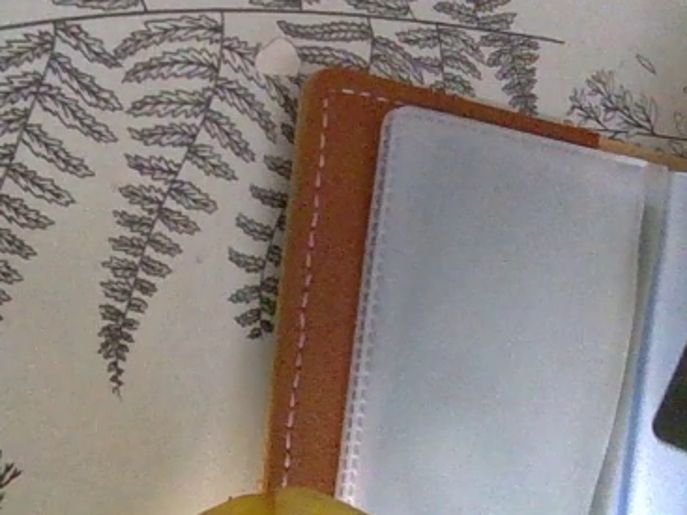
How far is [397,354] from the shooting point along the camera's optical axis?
11.6cm

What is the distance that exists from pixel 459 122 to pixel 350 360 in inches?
1.62

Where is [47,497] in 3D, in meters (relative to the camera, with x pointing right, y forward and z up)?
(-0.041, 0.097, -0.033)

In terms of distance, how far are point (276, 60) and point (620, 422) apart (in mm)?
87

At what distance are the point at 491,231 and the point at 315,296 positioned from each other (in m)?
0.032

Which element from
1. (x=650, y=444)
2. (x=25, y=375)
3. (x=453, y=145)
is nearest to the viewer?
(x=25, y=375)

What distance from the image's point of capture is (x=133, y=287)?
0.335 ft

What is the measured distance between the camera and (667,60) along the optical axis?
0.151 meters

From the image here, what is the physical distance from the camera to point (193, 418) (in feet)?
0.351

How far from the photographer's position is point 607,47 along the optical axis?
0.472 ft

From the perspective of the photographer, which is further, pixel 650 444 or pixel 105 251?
pixel 650 444

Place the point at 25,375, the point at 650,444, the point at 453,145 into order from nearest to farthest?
the point at 25,375 → the point at 453,145 → the point at 650,444

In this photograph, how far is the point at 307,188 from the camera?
0.356ft

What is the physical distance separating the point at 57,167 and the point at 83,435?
0.038 meters

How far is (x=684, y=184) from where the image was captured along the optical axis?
0.136m

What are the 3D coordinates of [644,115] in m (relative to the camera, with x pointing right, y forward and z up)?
(0.058, 0.149, 0.028)

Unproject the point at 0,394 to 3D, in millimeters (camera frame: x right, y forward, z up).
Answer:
(-46, 94, -18)

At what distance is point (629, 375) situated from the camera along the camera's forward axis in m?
0.135

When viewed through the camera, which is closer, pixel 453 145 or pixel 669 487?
pixel 453 145

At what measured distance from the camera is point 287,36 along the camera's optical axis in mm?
112

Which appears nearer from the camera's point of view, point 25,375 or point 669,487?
point 25,375

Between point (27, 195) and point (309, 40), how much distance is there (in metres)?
0.049

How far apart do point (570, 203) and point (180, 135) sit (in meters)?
0.066
